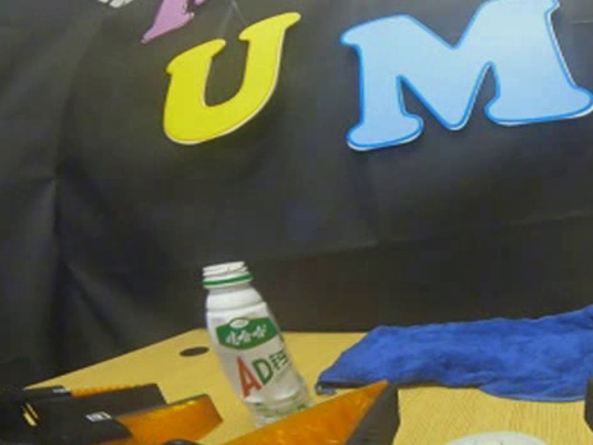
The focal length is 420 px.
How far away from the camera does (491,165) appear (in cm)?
54.7

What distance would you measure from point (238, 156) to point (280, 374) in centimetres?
56.3

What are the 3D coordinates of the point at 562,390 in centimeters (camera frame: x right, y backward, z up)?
(23.5, -29.9, -17.6)

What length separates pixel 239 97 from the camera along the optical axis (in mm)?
778

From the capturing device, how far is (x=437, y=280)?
0.615 m

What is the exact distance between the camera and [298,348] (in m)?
0.682

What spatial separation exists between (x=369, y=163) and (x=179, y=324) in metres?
0.589

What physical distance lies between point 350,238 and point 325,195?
0.304 ft

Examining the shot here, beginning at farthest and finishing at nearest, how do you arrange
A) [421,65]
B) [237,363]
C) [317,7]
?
[317,7] > [421,65] > [237,363]

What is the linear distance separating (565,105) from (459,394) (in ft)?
1.497

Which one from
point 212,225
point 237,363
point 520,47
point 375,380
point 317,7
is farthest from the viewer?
point 212,225

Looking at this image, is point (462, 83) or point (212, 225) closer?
point (462, 83)

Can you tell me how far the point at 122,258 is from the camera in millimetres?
937

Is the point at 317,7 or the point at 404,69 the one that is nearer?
the point at 404,69

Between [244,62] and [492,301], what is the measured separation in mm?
671

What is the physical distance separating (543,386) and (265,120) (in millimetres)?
651

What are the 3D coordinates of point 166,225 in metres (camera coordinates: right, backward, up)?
(-0.296, -0.916, 0.000)

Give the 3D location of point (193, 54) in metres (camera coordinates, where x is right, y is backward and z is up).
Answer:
(-0.260, -0.856, 0.415)

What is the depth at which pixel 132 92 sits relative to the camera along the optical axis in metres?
0.978

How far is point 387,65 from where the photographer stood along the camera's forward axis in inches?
24.58

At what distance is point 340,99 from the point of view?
2.207 ft

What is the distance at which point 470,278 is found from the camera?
1.923ft

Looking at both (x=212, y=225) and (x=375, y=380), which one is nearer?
(x=375, y=380)
